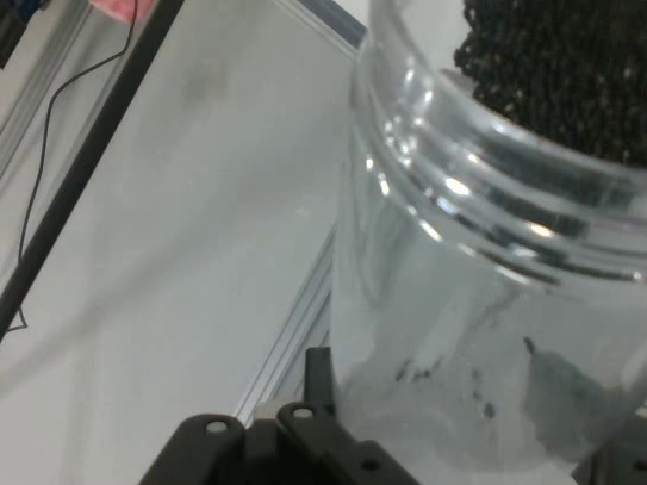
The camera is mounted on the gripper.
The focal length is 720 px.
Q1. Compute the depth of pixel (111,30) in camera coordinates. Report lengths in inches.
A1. 110.6 inches from the camera.

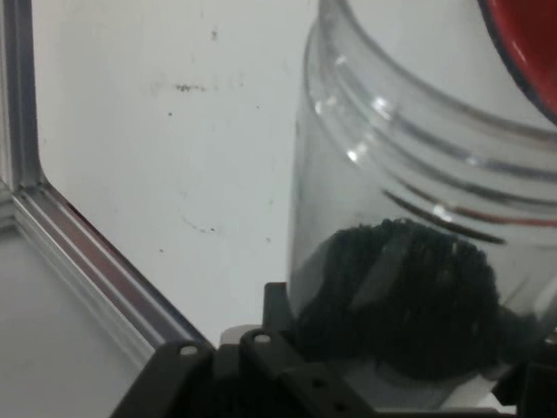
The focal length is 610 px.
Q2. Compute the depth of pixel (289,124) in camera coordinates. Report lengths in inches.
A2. 15.9 inches from the camera.

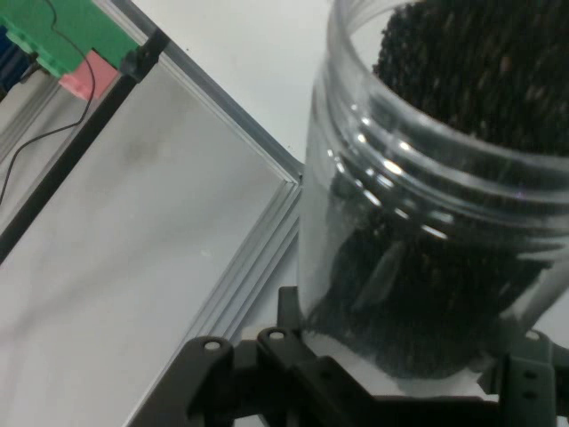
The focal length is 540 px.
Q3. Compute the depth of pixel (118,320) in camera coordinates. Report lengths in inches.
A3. 53.3 inches from the camera.

